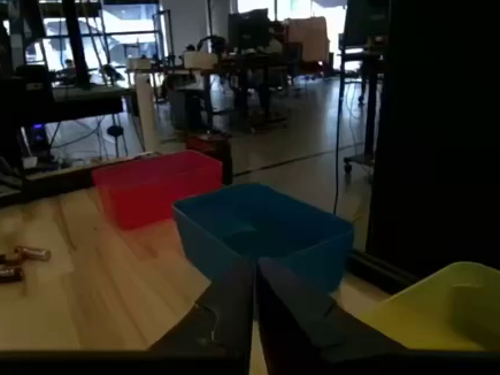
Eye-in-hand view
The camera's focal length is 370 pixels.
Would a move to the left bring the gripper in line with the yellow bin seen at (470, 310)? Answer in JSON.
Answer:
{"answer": false}
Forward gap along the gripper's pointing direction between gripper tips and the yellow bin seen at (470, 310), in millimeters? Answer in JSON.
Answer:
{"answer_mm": 153}
